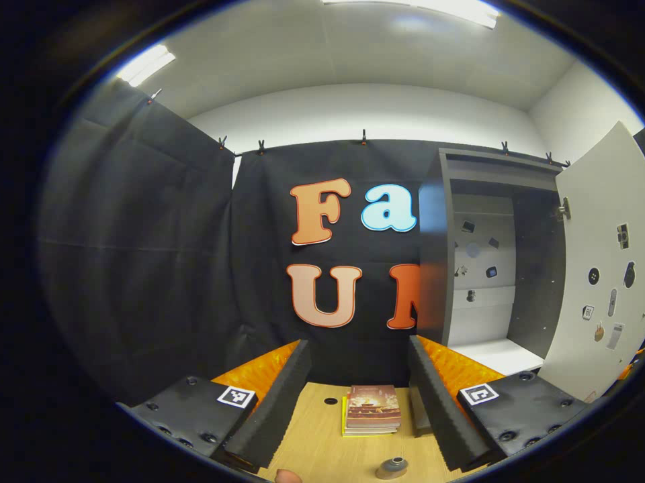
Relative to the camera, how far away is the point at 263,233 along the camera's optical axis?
40.72 inches

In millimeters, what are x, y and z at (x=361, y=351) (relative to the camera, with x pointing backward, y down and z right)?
(-833, 562, 156)

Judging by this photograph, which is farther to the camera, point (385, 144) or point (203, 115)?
point (203, 115)

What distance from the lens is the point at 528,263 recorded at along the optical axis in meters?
0.46

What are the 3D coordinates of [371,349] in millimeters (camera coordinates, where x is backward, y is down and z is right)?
(-818, 541, 199)

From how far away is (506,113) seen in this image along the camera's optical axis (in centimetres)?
114.4

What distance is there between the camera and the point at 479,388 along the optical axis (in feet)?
0.17

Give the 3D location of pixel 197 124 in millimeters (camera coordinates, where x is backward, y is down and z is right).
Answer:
(-1990, -1638, -1657)

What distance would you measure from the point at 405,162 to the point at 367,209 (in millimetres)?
320

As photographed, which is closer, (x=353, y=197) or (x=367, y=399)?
(x=367, y=399)

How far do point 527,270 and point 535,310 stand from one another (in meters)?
0.16

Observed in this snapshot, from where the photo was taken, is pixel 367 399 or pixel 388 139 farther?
pixel 388 139

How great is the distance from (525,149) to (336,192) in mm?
1862

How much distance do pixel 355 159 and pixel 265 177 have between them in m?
0.47

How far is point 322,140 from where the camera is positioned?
103.4 centimetres

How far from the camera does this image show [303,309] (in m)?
0.94

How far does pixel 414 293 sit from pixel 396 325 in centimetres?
17.3

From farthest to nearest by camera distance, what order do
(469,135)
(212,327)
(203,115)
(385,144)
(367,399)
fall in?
(203,115), (469,135), (385,144), (212,327), (367,399)

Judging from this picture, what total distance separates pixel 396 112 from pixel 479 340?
6.232 ft

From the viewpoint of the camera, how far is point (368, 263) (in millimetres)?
863

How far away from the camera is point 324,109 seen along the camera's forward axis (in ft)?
5.24

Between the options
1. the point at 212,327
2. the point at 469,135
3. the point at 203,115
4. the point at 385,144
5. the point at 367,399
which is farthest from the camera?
the point at 203,115

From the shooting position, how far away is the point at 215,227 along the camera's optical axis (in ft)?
3.00
